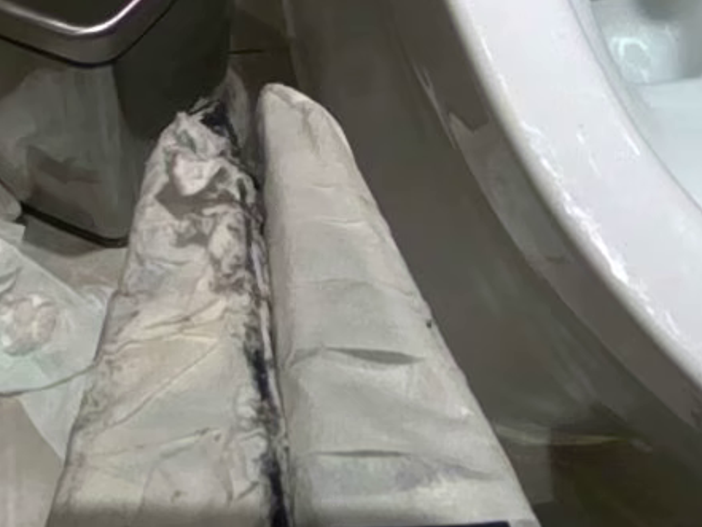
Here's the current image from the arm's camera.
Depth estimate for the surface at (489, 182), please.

~39.8 centimetres

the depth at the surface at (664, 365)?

~36.4 centimetres

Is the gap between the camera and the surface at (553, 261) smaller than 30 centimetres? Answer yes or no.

no

